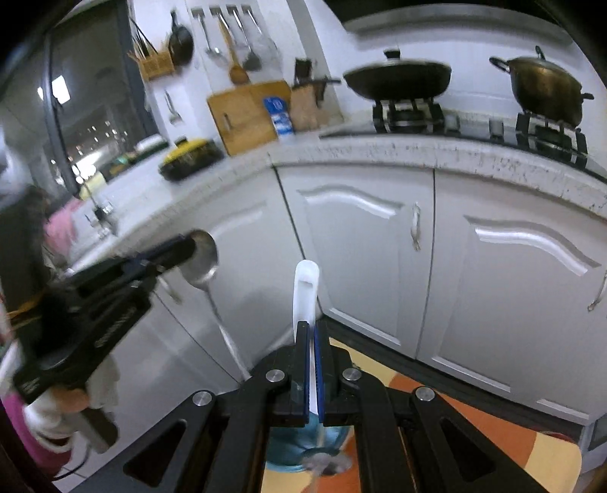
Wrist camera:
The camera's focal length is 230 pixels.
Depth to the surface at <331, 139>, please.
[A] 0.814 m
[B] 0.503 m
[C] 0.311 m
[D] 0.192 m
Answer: B
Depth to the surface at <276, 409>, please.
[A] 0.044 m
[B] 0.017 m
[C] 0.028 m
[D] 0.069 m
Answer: D
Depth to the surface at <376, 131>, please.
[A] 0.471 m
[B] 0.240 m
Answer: A
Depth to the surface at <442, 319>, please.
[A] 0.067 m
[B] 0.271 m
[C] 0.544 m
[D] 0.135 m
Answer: C
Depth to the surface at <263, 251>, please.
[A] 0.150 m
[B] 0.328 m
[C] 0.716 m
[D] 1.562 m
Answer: C
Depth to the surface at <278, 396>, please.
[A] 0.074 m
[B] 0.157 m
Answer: A
